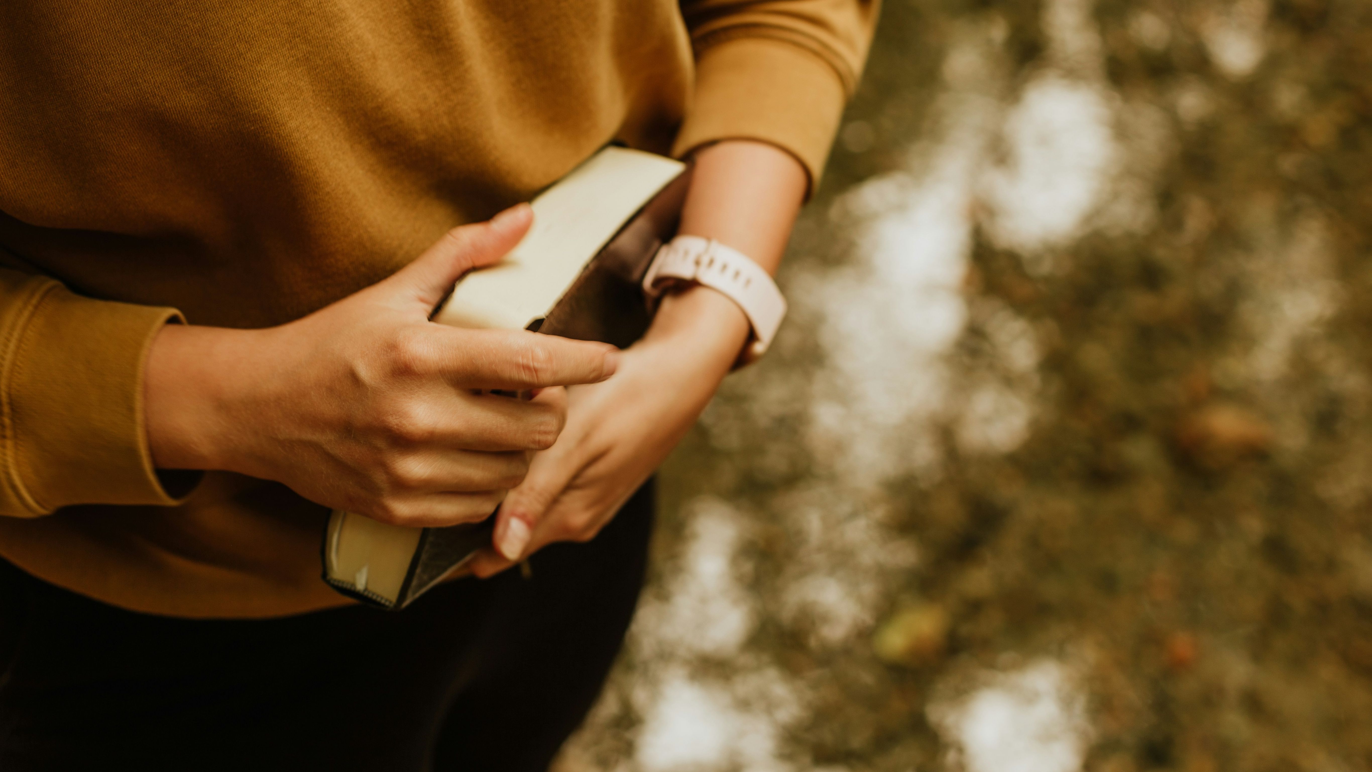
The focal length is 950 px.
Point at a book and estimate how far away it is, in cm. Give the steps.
Pixel: (541, 298)
Edge pixels: (360, 599), (652, 154)
Size in pixels = √((652 − 360)² + (599 − 154)²) = 532 px
Real size ≈ 19.5 cm
Distance from the camera = focal length × real size ÷ size in pixels = 950 × 19.5 ÷ 532 = 34.8 cm
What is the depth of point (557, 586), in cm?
43.7
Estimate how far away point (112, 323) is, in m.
0.295
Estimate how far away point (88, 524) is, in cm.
34.2
